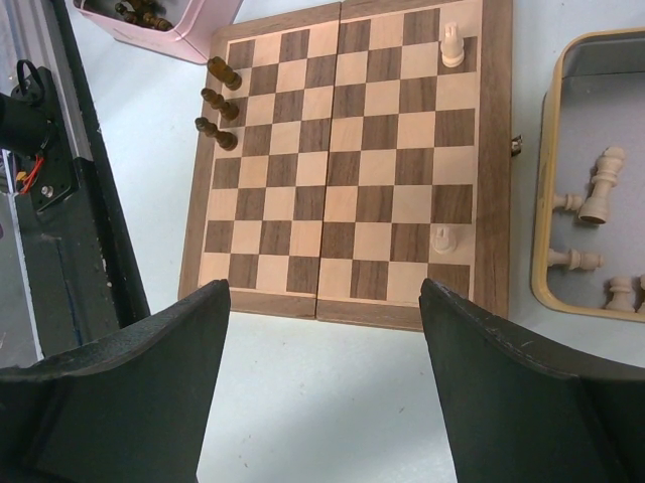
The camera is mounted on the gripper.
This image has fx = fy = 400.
1. distance left right from fingers to the dark brown pawn near x=227, y=140? Answer in centimeters. Round it.
Left by 9 centimeters
2. depth of the dark brown pawn near x=227, y=140
Answer in centimeters. Round it.
36 centimeters
3. Relative to where the hand is now, is the board near x=355, y=160 left or right?
Right
